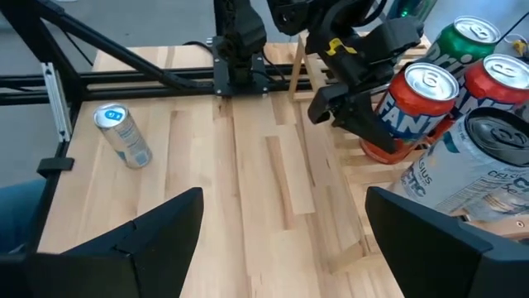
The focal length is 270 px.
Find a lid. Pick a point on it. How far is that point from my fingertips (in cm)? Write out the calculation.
Where the fingertips would meet: pixel (287, 196), depth ≈ 10.9 cm
Lid: pixel (432, 82), depth ≈ 26.8 cm
Ahead = object depth - fingertip depth = 26.8 - 10.9 = 15.9 cm
Right of the fingertips ≈ 16.2 cm
Down from the fingertips ≈ -8.7 cm
Distance = √(ahead² + right² + down²) = √(15.9² + 16.2² + (-8.7)²) = 24.3 cm
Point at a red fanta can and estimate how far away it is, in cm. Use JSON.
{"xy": [416, 104], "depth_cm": 26.3}
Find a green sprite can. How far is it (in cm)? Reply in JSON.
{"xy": [467, 40], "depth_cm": 31.7}
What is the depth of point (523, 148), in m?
0.185
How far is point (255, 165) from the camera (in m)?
0.534
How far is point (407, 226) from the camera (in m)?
0.081
